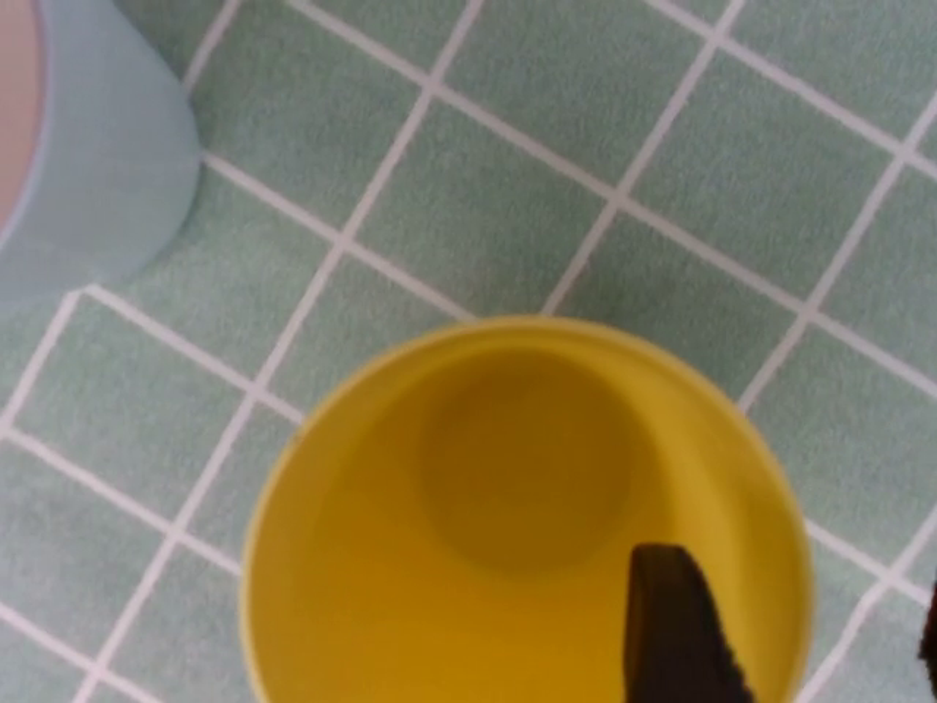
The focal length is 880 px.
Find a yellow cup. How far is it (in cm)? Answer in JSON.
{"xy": [498, 484], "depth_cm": 21.1}
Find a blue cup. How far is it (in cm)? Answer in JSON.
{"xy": [104, 163], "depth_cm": 14.8}
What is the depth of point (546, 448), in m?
0.211
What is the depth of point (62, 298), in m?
0.215
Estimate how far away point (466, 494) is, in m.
0.212
